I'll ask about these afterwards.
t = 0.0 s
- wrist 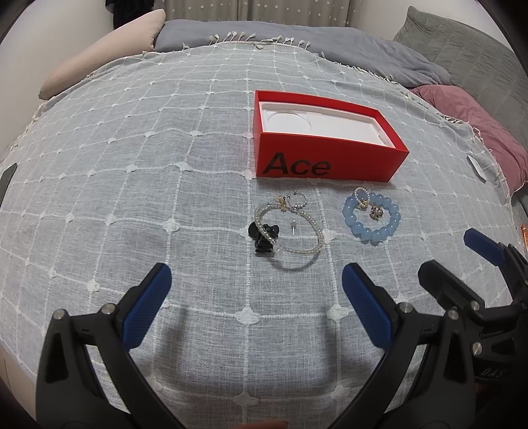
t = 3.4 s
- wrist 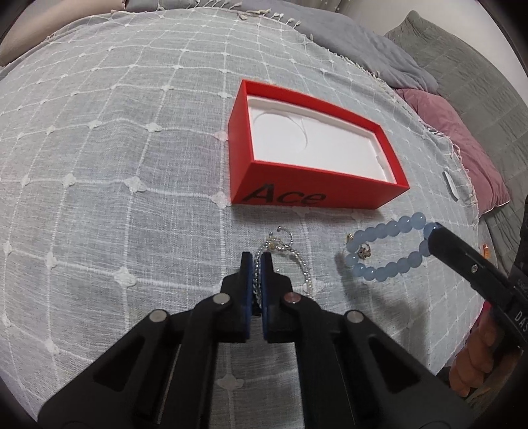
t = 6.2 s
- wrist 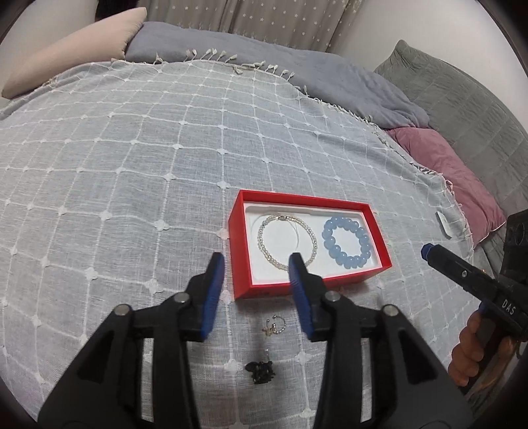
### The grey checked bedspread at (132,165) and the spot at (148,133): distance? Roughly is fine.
approx 79 mm

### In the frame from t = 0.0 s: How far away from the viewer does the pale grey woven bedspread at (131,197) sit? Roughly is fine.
About 186 mm from the camera.

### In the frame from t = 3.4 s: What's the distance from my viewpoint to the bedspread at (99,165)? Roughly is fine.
I'd estimate 136 mm.

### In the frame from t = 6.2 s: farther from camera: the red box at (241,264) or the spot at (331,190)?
Looks like the spot at (331,190).

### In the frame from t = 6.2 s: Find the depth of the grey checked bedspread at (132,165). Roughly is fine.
It's about 237 mm away.

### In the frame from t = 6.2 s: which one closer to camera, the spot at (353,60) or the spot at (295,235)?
The spot at (295,235) is closer.

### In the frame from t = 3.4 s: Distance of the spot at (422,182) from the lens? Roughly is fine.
Roughly 311 mm.

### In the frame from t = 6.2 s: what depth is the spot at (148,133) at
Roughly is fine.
It's roughly 284 mm from the lens.

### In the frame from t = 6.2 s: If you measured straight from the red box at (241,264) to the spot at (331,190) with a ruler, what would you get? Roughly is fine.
About 236 mm, straight-line.

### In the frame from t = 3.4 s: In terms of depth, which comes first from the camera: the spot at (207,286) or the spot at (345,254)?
The nearer one is the spot at (207,286).

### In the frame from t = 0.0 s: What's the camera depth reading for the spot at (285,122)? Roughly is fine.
Approximately 217 mm.

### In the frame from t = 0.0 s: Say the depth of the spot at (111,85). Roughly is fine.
Roughly 380 mm from the viewpoint.

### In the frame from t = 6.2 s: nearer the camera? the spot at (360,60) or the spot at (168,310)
The spot at (168,310), it seems.

